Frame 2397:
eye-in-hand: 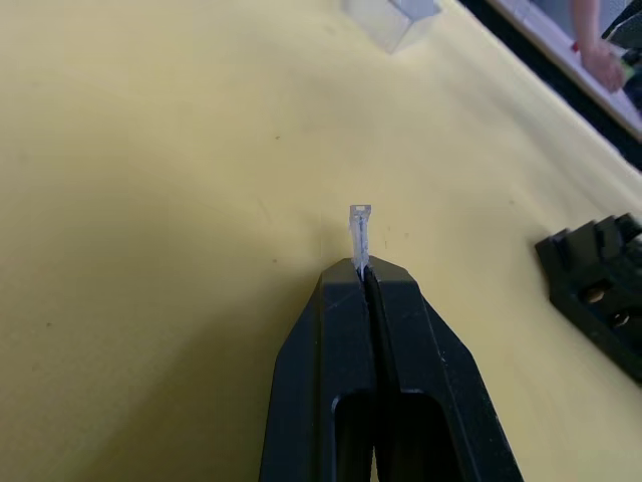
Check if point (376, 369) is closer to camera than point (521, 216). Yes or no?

yes

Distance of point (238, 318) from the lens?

roughly 90 mm

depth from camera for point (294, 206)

roughly 119 mm

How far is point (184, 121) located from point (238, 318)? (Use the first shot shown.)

roughly 67 mm

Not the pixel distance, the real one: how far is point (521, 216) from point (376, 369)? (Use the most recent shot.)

roughly 171 mm

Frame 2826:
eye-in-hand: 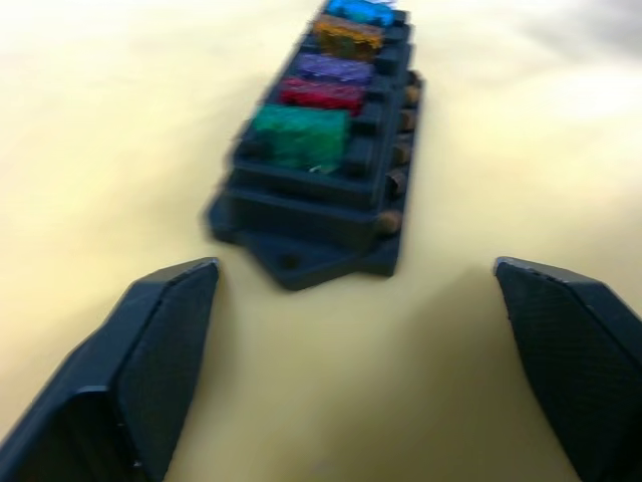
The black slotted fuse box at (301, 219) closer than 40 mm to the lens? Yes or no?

no

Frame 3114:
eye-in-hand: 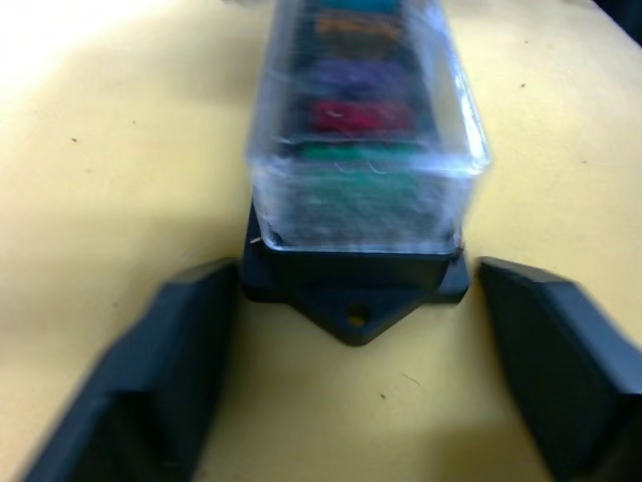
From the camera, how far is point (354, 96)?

roughly 86 mm

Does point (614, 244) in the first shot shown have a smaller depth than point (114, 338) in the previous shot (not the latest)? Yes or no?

no

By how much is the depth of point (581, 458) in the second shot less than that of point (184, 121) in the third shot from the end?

52 mm

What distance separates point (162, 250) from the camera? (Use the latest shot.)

roughly 108 mm

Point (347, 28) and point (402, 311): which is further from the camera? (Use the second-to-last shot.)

point (347, 28)

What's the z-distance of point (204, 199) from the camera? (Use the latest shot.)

roughly 118 mm

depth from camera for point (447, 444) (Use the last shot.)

roughly 81 mm

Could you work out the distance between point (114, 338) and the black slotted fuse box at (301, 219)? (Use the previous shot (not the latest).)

roughly 53 mm

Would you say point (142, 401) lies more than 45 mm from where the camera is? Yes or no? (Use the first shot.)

yes

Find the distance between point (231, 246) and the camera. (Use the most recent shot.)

roughly 109 mm

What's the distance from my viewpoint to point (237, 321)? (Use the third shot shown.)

roughly 96 mm

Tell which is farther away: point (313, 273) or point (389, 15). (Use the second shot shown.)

point (389, 15)

